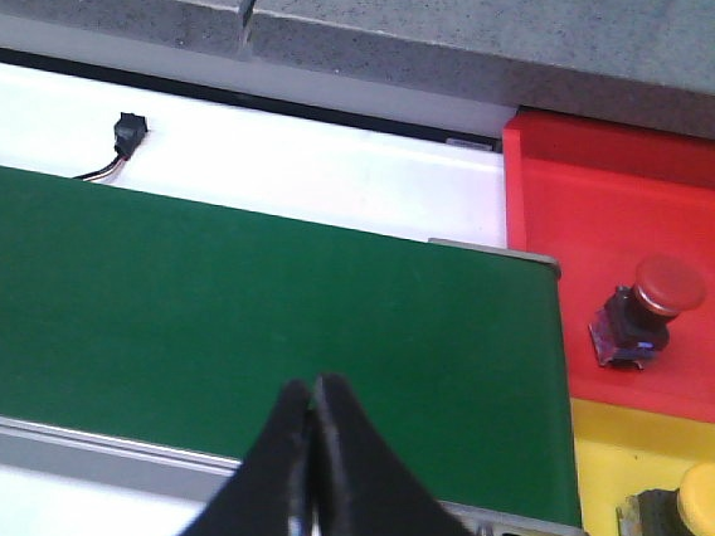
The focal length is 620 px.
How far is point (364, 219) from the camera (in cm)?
47.0
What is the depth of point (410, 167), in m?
0.509
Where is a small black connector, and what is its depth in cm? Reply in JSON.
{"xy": [131, 126], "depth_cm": 49.3}
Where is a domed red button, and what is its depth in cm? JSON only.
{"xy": [669, 287], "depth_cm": 35.2}
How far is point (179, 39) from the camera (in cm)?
48.7
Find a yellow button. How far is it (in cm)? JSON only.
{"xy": [696, 491], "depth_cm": 28.3}
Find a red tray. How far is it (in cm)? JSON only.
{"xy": [604, 195], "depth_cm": 50.4}
